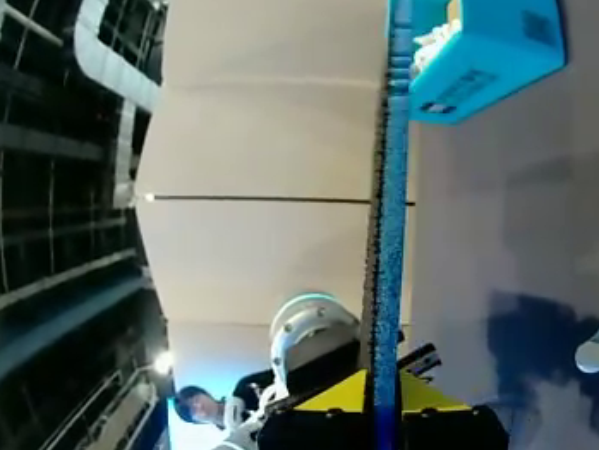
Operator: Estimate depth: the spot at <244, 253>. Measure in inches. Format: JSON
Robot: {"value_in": 70}
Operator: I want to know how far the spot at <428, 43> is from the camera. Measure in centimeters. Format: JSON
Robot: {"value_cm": 49}
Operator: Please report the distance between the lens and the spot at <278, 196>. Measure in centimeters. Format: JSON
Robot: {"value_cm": 168}
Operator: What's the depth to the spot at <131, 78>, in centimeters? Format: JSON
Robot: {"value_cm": 536}
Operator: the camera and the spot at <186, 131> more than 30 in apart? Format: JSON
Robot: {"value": true}
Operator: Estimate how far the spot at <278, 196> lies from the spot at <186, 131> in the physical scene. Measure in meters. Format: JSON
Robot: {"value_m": 0.59}
